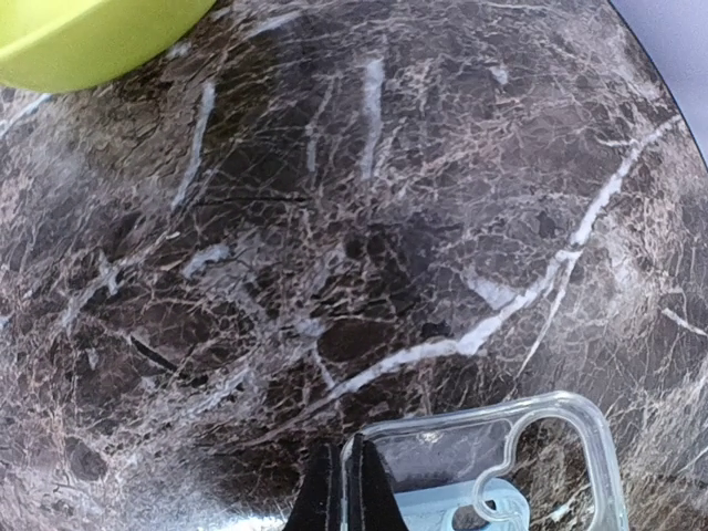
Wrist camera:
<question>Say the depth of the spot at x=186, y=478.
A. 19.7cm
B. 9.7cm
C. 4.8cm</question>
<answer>B</answer>
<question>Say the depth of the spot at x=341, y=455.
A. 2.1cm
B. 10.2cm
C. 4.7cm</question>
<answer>B</answer>
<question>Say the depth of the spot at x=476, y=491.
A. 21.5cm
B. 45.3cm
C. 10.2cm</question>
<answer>C</answer>
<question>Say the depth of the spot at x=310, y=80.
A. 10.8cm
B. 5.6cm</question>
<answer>A</answer>
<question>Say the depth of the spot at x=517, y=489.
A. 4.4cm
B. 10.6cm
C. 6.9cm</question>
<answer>B</answer>
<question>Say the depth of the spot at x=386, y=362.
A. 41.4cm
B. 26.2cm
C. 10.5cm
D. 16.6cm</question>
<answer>C</answer>
